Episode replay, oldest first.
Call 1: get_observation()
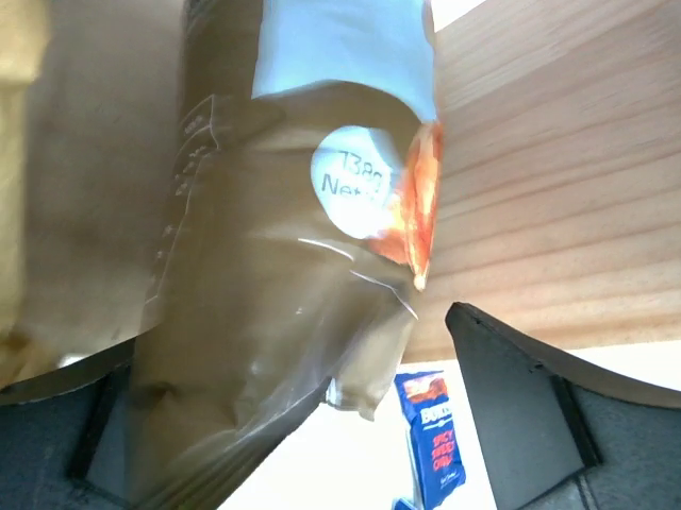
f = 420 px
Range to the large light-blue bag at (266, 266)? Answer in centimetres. Somewhere near 8.1 cm.
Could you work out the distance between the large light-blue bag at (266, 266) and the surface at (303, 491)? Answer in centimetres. It's about 44.7 cm.
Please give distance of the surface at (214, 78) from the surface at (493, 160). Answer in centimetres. approx 15.7 cm
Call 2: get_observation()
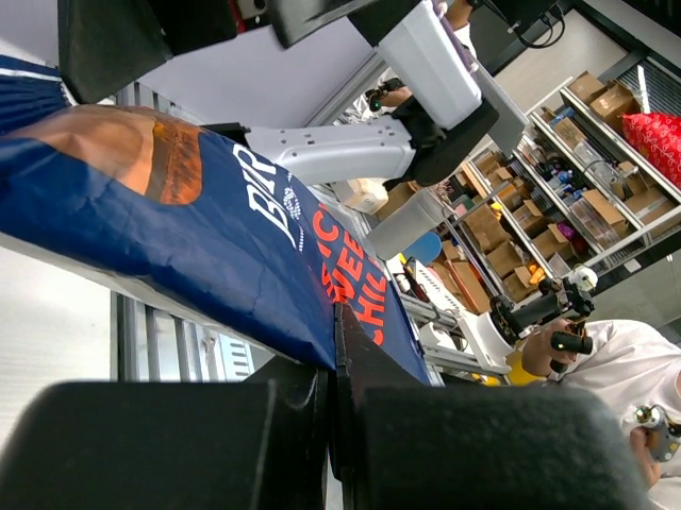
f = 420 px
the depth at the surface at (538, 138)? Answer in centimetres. It's 391.9 cm away.
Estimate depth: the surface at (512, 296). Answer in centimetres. About 353.3 cm.
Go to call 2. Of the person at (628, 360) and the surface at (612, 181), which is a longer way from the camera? Farther: the surface at (612, 181)
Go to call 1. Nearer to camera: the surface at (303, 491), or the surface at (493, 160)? The surface at (493, 160) is nearer.
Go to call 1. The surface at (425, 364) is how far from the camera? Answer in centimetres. About 22.4 cm from the camera.
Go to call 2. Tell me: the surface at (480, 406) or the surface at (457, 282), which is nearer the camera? That's the surface at (480, 406).
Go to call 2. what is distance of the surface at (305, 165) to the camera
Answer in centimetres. It's 43.1 cm away.
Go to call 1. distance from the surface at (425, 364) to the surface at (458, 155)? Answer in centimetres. That's roughly 11.5 cm.
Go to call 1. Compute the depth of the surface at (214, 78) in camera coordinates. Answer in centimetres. It's 9.4 cm away.
